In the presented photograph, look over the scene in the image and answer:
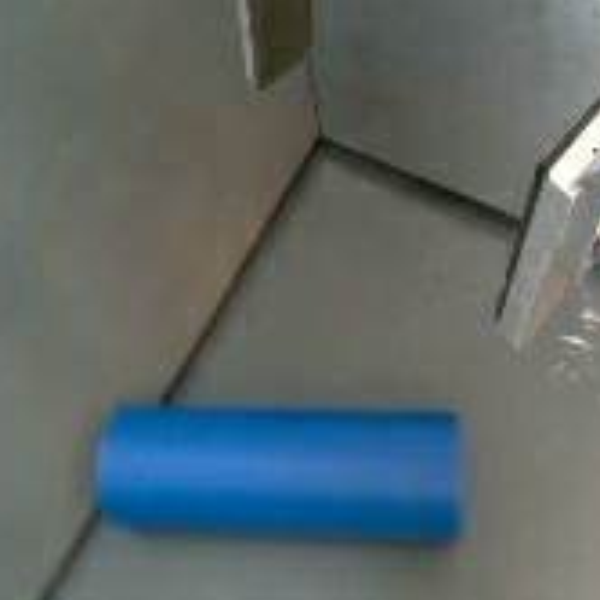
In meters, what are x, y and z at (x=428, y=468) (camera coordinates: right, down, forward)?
(0.050, 0.049, 0.219)

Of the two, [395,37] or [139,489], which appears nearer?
[139,489]

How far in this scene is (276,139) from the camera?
0.339m

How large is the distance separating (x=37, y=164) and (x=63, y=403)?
0.267 feet

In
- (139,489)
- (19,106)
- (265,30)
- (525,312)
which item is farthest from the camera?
(19,106)

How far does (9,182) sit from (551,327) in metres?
0.262

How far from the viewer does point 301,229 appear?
1.104 feet

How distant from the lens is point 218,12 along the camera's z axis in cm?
32.2

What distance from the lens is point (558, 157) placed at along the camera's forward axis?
0.359 ft

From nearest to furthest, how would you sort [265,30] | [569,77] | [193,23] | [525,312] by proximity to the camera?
[525,312] < [265,30] < [569,77] < [193,23]

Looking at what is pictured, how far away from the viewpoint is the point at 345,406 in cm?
28.0

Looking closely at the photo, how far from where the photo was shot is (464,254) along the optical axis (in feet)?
1.018

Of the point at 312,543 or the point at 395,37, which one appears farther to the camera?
the point at 395,37

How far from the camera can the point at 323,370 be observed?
0.955 feet

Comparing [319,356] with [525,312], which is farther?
[319,356]

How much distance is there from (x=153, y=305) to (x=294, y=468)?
105 millimetres

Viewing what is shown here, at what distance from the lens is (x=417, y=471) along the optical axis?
21.9cm

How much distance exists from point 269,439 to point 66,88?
157mm

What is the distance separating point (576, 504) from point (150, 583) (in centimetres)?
19.0

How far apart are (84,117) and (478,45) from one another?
20.8 cm

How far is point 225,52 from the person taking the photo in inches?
12.72

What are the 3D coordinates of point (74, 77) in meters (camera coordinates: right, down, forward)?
(-0.106, -0.079, 0.275)

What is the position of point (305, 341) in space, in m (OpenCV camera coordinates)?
(0.003, 0.016, 0.300)
